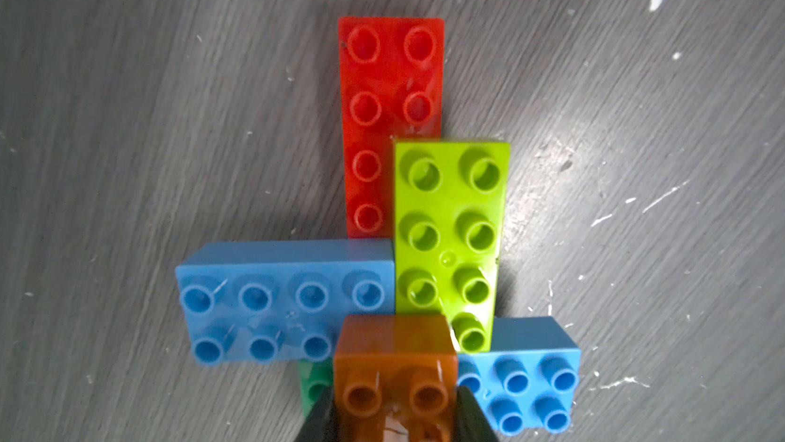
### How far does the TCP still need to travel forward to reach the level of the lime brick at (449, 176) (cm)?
1.7

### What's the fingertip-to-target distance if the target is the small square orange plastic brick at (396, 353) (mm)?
30

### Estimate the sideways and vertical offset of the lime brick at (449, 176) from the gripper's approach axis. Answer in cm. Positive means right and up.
+1.5, +6.2

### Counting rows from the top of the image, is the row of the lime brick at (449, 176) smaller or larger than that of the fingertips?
smaller

